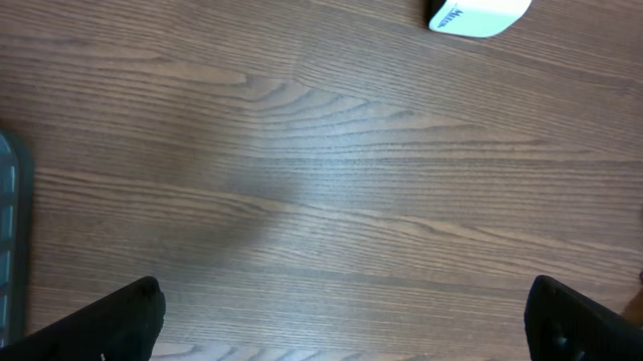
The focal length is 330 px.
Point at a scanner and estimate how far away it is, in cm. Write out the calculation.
Position in the image: (477, 15)
Endpoints: (421, 19), (519, 19)
Size in pixels = 519 − 421 = 98 px
Actual size ≈ 9.9 cm
Distance from the camera = focal length × actual size / size in pixels = 330 × 9.9 / 98 = 33.3 cm
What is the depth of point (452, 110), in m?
0.379
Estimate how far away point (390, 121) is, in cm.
36.4
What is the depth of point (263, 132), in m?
0.338
